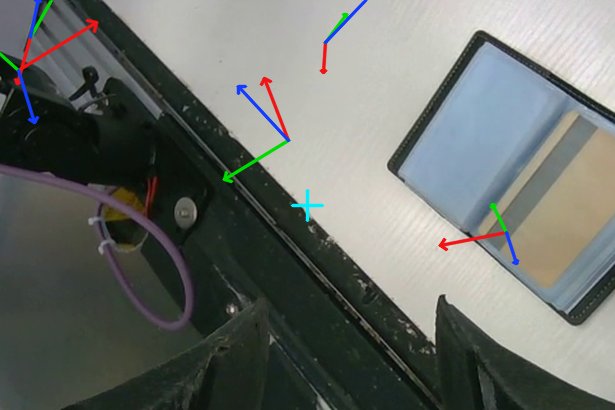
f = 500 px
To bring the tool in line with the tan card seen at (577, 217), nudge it right.
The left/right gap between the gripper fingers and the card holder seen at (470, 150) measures 6.7 centimeters right.
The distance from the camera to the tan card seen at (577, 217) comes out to 27.1 centimeters.
